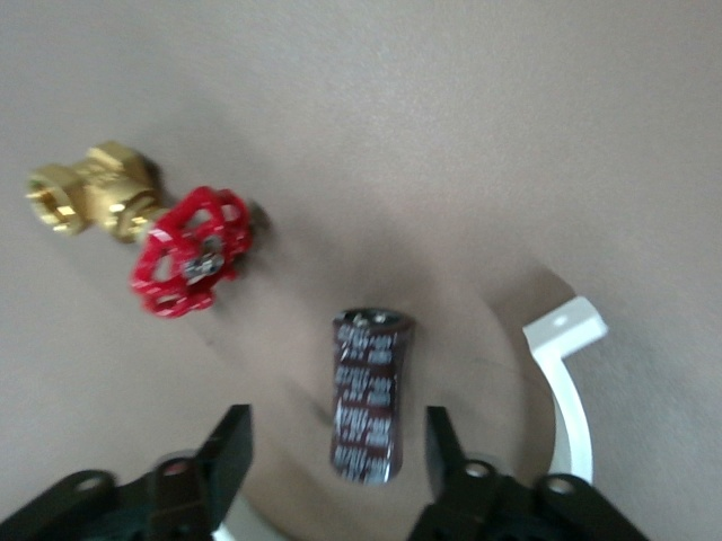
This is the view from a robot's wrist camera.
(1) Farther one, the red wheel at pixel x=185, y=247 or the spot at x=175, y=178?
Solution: spot at x=175, y=178
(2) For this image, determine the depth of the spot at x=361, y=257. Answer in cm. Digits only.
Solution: 18
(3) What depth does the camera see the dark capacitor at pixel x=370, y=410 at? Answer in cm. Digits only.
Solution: 16
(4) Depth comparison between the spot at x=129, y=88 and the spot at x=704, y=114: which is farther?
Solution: spot at x=129, y=88
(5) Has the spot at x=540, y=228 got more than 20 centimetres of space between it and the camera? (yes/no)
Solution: no
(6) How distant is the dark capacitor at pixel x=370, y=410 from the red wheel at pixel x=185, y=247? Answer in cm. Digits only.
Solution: 9
